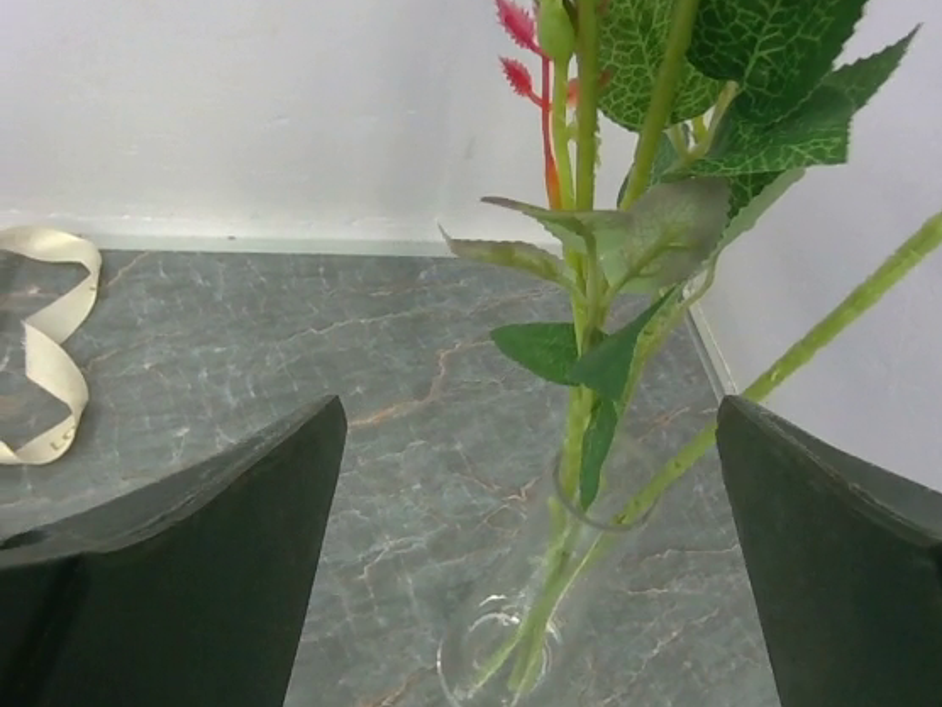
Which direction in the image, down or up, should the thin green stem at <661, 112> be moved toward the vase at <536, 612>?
down
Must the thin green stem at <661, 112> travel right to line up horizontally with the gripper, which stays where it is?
no
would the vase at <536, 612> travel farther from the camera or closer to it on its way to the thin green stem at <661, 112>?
closer
